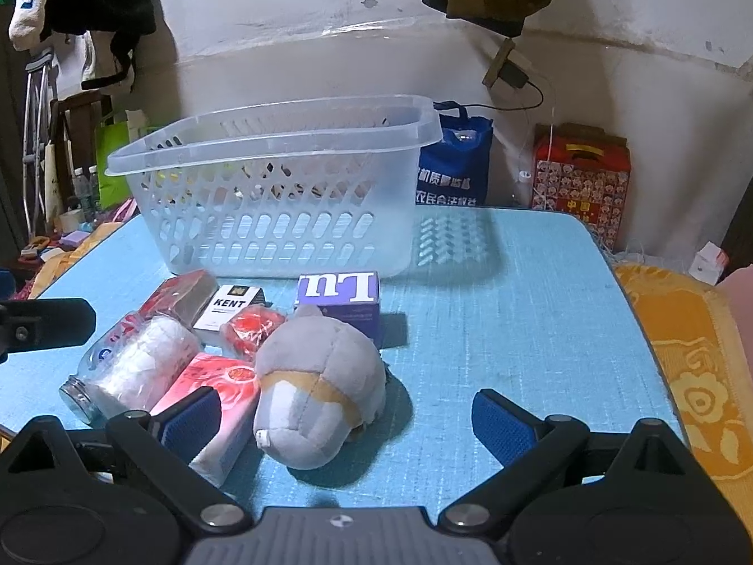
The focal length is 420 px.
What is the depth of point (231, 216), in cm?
32.6
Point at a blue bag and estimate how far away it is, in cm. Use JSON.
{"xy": [453, 167], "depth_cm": 90.0}
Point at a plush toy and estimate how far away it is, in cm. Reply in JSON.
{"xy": [323, 377], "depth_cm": 19.1}
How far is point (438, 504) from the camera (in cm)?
18.0
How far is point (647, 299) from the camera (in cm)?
59.5
